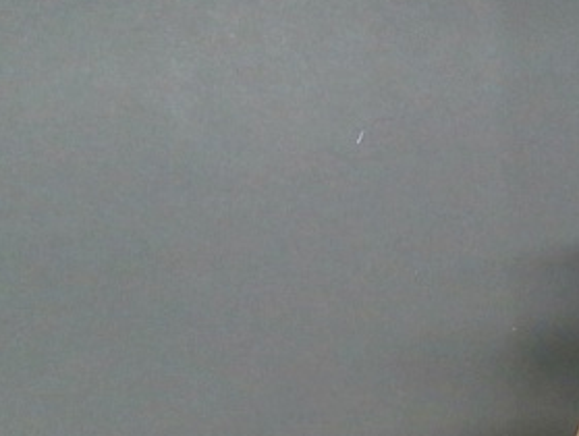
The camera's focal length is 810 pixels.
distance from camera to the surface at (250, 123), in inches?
22.4 inches.
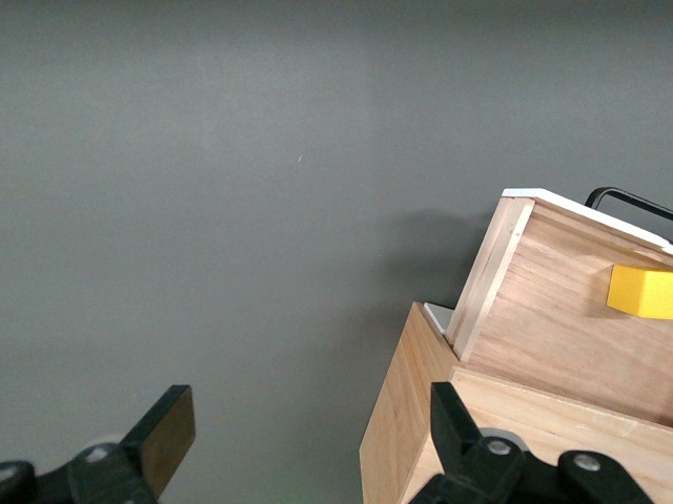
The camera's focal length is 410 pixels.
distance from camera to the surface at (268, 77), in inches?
20.4 inches.
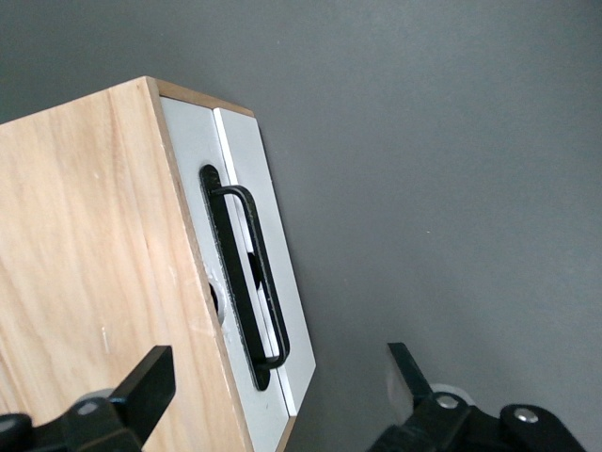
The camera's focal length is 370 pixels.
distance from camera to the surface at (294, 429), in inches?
20.2 inches.
